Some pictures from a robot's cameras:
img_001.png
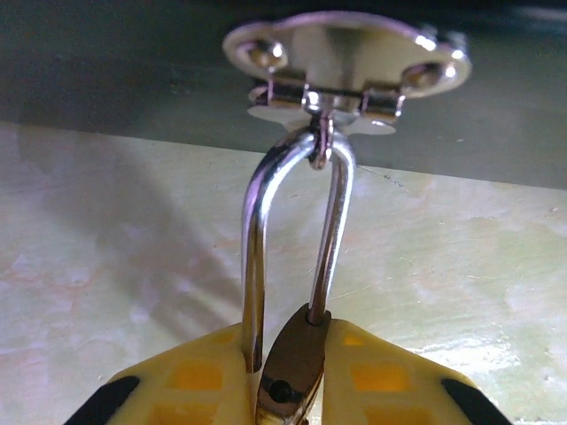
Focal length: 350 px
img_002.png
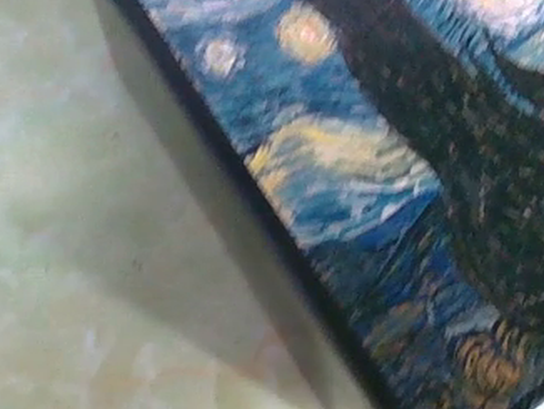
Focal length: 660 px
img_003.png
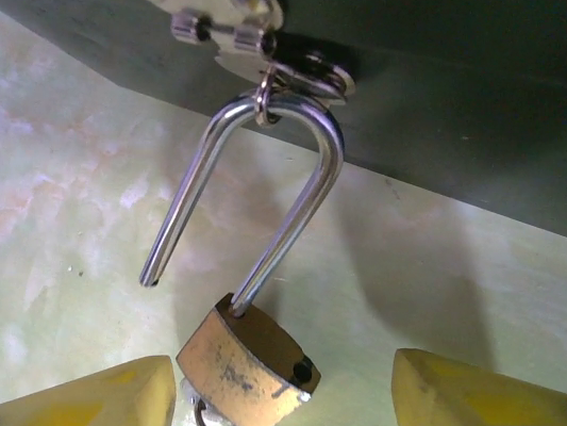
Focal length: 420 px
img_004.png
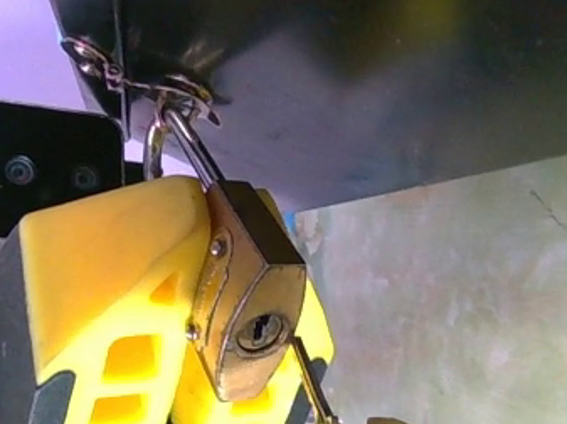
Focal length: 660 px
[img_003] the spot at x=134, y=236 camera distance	14.5 cm
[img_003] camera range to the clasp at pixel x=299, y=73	6.1 cm
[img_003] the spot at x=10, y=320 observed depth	16.3 cm
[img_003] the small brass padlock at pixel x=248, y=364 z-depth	9.1 cm
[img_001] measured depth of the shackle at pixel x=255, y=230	6.7 cm
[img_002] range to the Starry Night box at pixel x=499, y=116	15.3 cm
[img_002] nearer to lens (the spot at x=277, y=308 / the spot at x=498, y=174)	the spot at x=498, y=174
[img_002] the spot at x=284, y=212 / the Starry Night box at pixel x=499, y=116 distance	5.7 cm
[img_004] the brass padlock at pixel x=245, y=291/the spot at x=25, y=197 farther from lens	the spot at x=25, y=197
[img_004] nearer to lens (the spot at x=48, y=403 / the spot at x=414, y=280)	the spot at x=48, y=403
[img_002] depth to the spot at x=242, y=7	16.0 cm
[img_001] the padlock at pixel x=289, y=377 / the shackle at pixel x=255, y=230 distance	3.6 cm
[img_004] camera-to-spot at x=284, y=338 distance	11.2 cm
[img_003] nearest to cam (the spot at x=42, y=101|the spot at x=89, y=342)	the spot at x=89, y=342
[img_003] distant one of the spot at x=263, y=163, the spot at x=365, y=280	the spot at x=263, y=163
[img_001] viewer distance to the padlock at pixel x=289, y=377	7.8 cm
